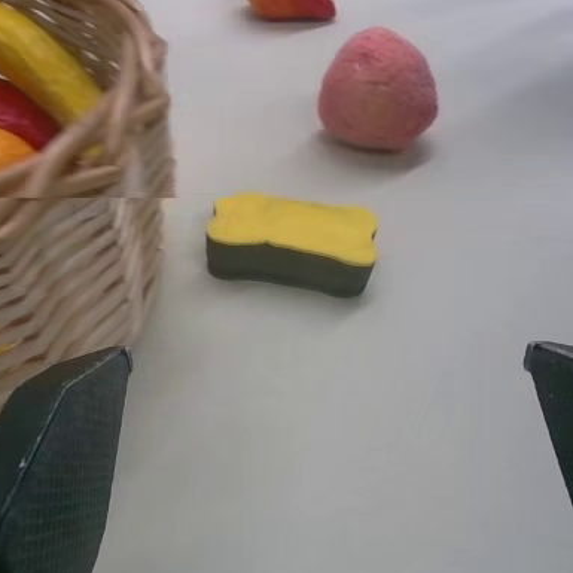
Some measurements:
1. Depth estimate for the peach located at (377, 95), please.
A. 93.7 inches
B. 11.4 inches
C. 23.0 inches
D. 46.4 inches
B
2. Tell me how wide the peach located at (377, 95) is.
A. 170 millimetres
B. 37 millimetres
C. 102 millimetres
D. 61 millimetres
D
